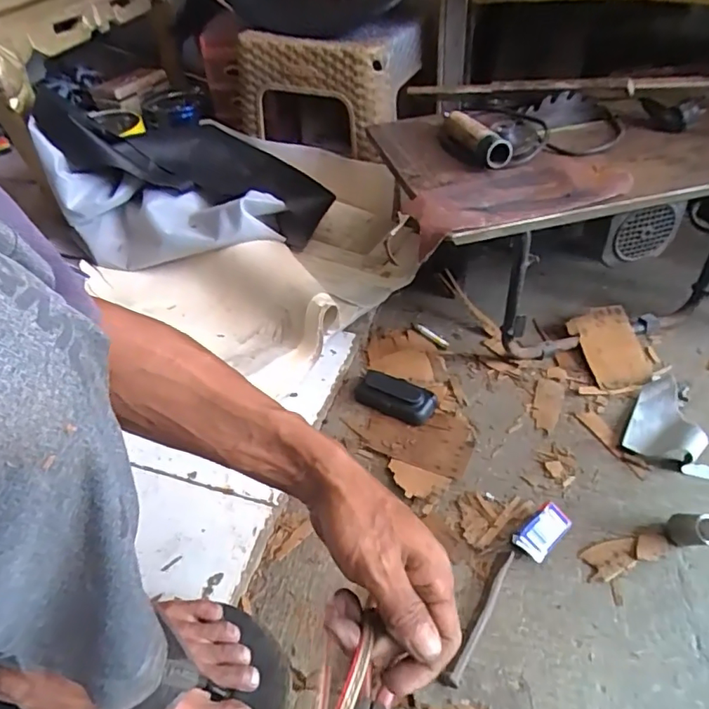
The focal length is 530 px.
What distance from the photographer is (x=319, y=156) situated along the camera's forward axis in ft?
3.133

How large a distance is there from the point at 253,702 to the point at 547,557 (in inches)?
12.21

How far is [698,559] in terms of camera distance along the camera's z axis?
0.528m

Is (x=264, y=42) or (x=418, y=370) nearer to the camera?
(x=418, y=370)

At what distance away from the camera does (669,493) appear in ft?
1.916

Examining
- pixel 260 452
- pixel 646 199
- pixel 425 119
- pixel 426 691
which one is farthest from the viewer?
pixel 425 119

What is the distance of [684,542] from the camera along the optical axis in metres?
0.536

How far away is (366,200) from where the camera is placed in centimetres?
95.3

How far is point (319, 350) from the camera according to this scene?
0.726 m

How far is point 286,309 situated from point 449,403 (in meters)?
0.259

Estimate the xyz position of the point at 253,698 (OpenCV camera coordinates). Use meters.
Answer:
(-0.088, 0.299, 0.458)

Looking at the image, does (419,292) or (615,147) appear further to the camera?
(419,292)

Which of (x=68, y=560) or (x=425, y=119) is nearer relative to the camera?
(x=68, y=560)

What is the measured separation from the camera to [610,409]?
0.671m

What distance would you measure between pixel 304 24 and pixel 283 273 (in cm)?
46.8

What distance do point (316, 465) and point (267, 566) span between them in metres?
0.269

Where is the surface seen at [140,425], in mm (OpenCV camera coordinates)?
(-152, 51, 375)

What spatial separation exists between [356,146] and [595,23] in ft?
1.436

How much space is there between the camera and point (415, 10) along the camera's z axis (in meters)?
0.921

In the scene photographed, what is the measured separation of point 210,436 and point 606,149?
24.00 inches

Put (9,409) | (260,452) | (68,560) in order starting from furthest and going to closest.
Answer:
(260,452), (68,560), (9,409)

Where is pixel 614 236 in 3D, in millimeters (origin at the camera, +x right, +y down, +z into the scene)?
(305, -138, 618)

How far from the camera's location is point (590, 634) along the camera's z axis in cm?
48.6
